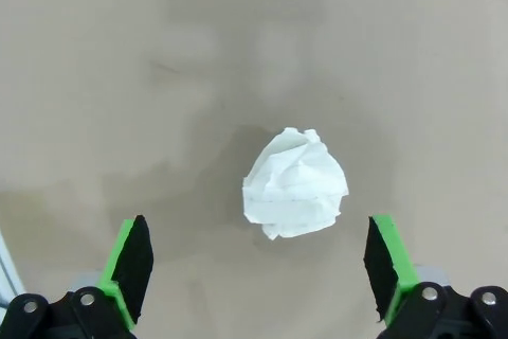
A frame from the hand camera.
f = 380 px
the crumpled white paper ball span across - 5 cm
